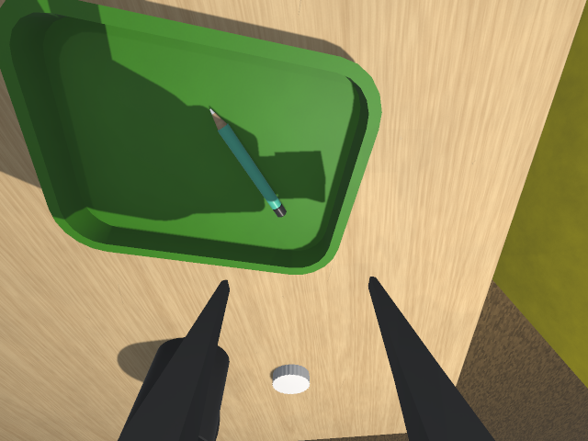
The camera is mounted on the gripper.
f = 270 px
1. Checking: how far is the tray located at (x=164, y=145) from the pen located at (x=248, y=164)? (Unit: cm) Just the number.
6.0
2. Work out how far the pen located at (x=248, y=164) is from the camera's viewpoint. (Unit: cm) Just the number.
18.8
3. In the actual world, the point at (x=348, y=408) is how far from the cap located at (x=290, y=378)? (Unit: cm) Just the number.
13.9
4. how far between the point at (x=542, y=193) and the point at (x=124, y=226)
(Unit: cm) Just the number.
68.5
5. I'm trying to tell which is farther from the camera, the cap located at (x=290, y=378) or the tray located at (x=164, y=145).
cap
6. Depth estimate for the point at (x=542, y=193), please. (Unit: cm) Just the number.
51.9
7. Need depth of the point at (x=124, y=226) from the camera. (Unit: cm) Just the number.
22.4
